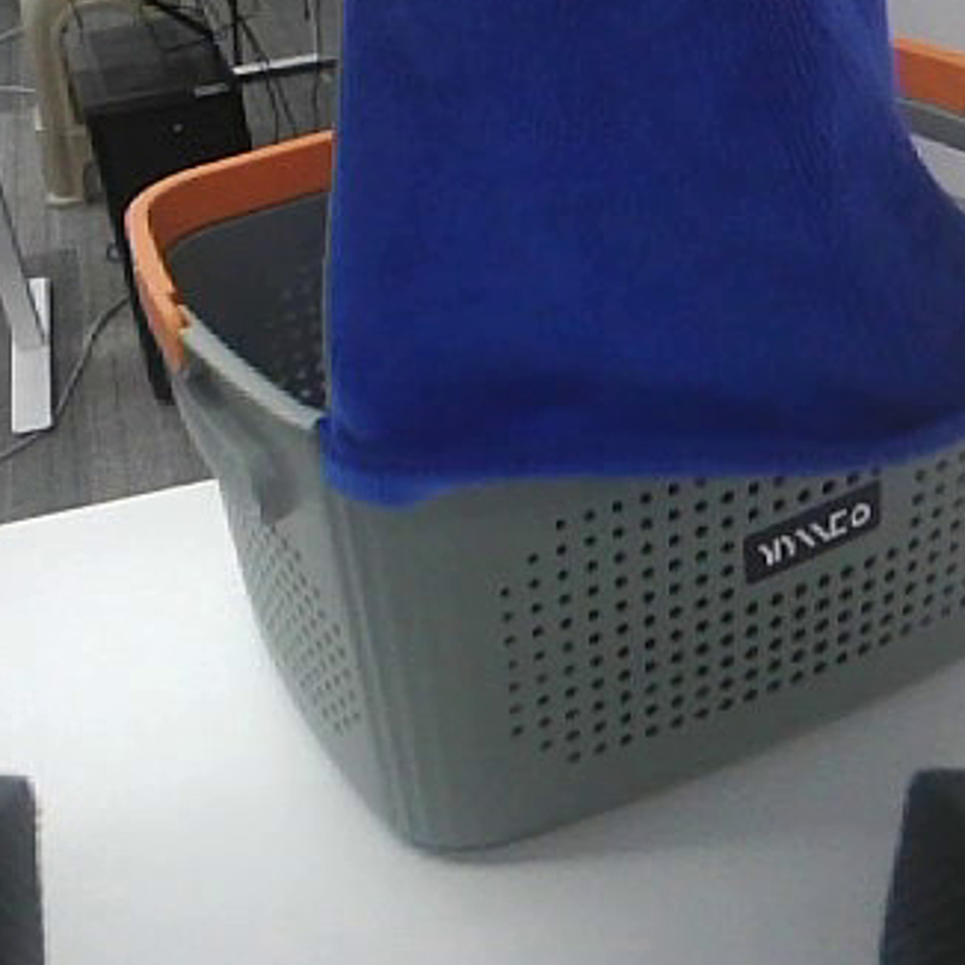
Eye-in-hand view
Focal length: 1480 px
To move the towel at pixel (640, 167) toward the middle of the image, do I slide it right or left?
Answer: Left.
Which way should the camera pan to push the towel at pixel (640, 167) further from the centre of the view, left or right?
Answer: Left.
